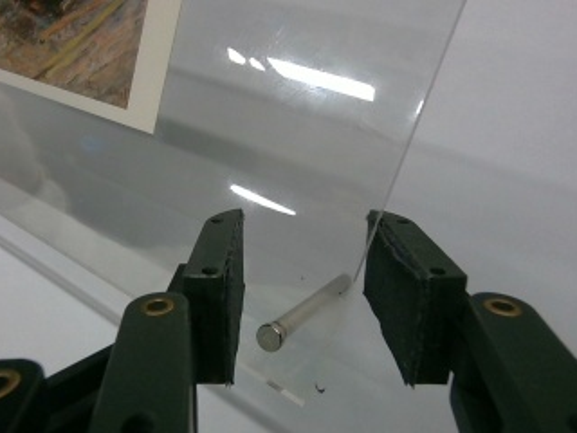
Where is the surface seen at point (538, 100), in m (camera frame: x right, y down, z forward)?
(0.142, -0.066, 0.227)

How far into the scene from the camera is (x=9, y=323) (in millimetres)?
164

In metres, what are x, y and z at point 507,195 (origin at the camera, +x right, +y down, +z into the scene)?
(0.103, -0.010, 0.189)

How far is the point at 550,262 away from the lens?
0.549 feet

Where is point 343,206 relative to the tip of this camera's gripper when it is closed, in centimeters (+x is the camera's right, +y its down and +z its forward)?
(2.2, -1.1, 7.9)

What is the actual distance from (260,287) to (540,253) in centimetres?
12.0

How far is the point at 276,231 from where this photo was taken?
189 mm

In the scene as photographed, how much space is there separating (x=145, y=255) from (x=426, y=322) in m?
0.15

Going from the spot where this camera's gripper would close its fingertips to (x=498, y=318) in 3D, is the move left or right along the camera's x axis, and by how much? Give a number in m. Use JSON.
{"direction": "right", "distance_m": 0.032}

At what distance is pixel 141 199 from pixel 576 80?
0.26m

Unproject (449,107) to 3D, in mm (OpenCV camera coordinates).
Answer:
(92, -63, 227)

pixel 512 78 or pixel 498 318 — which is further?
pixel 512 78

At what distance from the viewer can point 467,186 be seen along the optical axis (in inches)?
7.61

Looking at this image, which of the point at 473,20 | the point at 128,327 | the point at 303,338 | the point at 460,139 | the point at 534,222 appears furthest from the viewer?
the point at 473,20

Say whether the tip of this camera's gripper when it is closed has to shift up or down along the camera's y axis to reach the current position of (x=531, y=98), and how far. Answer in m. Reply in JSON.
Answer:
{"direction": "up", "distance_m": 0.074}

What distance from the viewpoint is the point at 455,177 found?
19.7 cm

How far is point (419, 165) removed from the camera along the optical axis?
0.20m

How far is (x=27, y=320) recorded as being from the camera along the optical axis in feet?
0.54

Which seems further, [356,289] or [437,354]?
[356,289]

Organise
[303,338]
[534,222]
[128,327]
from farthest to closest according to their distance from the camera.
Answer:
[534,222] > [303,338] > [128,327]

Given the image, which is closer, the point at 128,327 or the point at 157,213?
the point at 128,327

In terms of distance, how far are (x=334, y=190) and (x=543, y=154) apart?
0.11 meters

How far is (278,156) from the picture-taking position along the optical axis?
210mm

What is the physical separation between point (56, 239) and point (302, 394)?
0.15m

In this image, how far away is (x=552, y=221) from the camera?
17.9 centimetres

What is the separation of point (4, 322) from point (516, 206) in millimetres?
235

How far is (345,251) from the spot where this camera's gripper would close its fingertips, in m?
0.07
